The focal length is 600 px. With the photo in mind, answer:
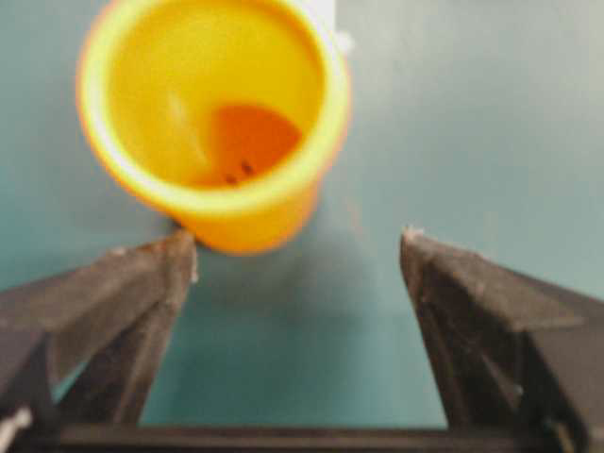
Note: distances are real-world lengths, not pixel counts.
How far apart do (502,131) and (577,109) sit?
0.027 metres

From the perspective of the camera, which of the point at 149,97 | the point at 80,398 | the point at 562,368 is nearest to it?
the point at 562,368

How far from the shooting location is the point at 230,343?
174 millimetres

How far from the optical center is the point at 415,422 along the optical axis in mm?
168

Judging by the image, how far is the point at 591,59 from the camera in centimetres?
20.0

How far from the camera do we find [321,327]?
175 mm

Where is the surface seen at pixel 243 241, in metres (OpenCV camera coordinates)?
(-0.013, 0.005, 0.160)

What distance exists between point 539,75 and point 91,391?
0.168 metres

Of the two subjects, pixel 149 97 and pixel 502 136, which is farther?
pixel 502 136

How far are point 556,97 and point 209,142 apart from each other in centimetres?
11.4

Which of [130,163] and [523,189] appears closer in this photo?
[130,163]

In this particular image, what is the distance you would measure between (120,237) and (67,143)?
3.7 cm

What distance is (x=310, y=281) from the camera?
0.179 meters

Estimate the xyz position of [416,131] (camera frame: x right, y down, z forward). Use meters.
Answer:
(0.040, -0.029, 0.193)

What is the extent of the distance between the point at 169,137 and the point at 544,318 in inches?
4.26

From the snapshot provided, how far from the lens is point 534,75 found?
0.652 feet

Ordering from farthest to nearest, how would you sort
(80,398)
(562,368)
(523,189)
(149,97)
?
(523,189), (149,97), (80,398), (562,368)

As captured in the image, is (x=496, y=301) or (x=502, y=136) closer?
(x=496, y=301)

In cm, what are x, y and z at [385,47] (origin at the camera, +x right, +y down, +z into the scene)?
(3.2, -5.9, 20.2)

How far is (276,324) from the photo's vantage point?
176 millimetres

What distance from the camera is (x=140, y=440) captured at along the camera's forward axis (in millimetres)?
76

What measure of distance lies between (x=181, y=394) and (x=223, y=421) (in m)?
0.014

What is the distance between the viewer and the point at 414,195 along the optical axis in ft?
0.613
